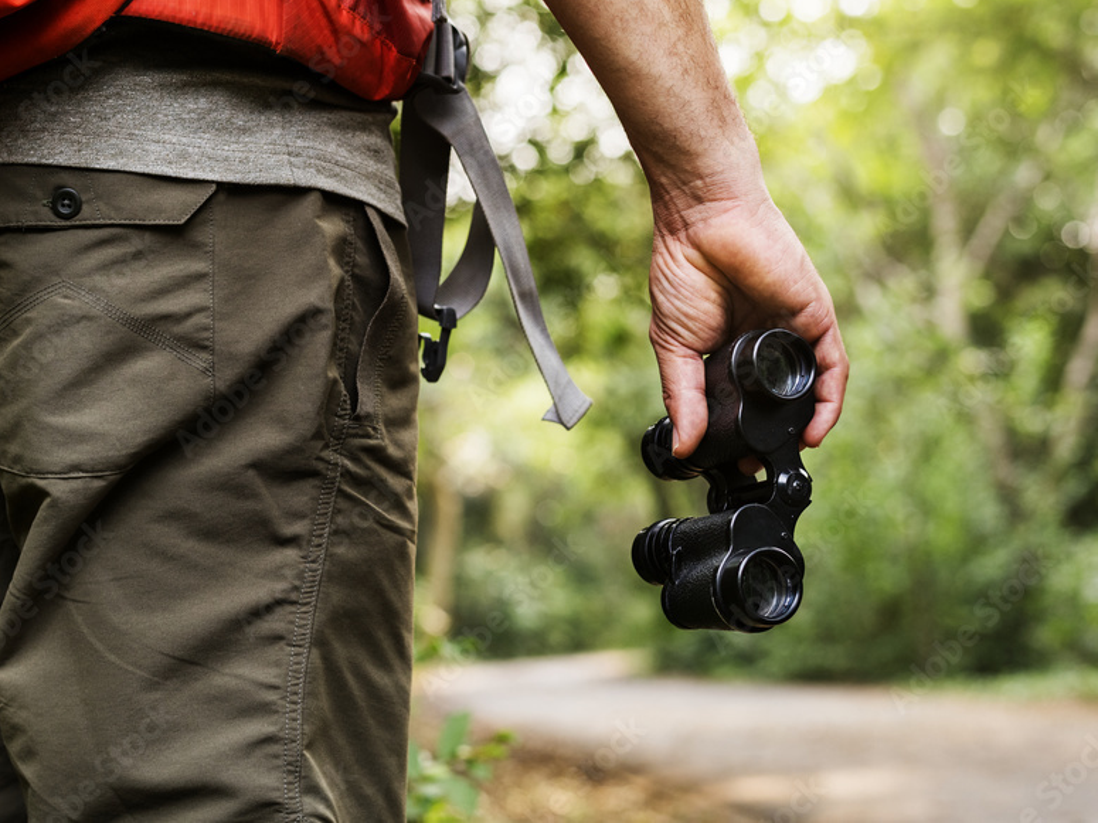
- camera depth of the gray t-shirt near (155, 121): 900 mm
